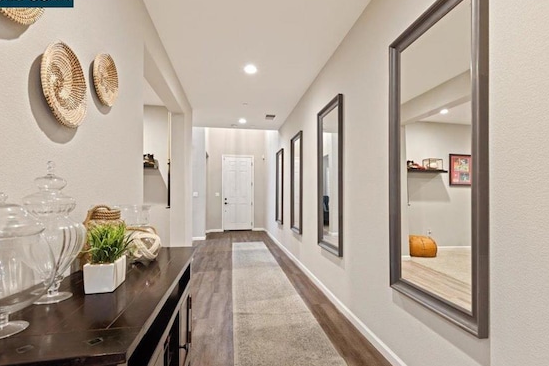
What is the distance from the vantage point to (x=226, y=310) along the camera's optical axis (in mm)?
3011

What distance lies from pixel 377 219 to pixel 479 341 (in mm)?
1053

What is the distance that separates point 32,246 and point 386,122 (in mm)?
2044

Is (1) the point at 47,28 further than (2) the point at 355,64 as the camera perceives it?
No

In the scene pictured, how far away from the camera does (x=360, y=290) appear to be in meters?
2.50

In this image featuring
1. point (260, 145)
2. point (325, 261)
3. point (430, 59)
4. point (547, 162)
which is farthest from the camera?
point (260, 145)

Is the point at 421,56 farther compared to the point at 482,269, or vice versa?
the point at 421,56

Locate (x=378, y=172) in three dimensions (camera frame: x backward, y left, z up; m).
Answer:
(-2.23, -0.79, 0.08)

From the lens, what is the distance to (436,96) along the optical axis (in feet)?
5.56

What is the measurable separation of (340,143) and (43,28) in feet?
7.82

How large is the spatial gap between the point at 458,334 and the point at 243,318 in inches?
75.1

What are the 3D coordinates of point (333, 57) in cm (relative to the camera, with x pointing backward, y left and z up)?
(-331, -65, 137)

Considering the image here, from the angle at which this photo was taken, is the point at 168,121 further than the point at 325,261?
Yes

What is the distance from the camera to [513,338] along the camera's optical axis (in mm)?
1120

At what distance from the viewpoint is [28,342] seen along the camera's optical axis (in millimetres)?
704

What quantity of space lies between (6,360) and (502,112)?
1736 mm

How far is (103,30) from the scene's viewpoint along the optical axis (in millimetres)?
1763

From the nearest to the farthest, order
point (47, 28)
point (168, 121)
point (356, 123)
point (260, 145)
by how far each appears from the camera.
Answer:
point (47, 28) → point (356, 123) → point (168, 121) → point (260, 145)

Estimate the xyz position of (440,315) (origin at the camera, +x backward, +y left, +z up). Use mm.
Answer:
(-1495, -861, -686)

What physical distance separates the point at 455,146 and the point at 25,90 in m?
1.88

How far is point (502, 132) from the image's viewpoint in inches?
47.7

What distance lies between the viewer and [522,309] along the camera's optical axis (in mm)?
1090

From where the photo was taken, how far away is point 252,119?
6276mm
